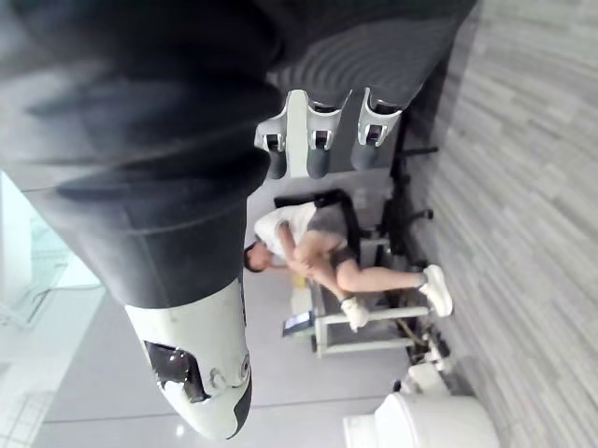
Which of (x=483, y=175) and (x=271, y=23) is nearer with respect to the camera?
(x=271, y=23)

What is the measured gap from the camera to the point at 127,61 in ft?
0.116

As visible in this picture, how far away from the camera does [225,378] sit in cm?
7.9

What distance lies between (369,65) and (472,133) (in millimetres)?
1282

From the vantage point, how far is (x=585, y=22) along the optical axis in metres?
0.619

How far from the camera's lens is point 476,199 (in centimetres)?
112.2

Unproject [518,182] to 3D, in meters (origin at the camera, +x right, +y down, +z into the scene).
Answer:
(0.729, -0.170, 0.908)

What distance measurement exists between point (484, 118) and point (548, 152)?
295 mm

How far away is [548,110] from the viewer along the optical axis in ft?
2.513

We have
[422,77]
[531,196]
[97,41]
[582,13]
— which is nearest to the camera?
[97,41]

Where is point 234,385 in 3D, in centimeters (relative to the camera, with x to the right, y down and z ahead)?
(-1.6, 4.3, 8.1)

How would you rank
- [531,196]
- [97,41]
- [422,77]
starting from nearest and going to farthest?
[97,41] → [422,77] → [531,196]

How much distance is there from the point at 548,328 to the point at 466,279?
16.08 inches

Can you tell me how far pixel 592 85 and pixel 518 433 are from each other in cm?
116.9

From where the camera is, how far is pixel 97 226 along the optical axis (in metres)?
0.051

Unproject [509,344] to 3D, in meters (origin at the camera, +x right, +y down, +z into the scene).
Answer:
(0.799, 0.404, 1.032)

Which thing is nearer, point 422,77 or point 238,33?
point 238,33

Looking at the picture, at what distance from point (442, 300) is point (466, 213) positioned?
0.463 m

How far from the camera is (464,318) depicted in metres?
1.314

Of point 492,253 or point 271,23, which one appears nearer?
point 271,23

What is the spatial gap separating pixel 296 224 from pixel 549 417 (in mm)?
1210

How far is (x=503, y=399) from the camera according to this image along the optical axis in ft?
3.623

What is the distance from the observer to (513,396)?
1.040m
